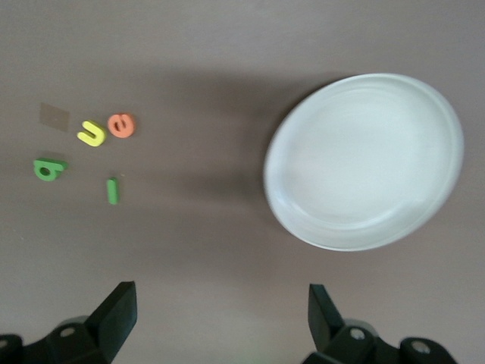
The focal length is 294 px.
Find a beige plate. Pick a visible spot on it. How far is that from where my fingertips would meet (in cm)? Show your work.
Where the fingertips would meet: at (224, 290), depth ≈ 16.4 cm
Beige plate: at (364, 162), depth ≈ 31.9 cm
Forward = object depth − fingertip depth = 31.9 − 16.4 = 15.5 cm
Right of the fingertips ≈ 14.2 cm
Down from the fingertips ≈ -8.3 cm
Total distance = √(forward² + right² + down²) = √(15.5² + 14.2² + (-8.3)²) = 22.6 cm
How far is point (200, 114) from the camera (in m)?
0.305
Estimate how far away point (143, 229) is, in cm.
36.7
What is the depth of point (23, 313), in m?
0.433
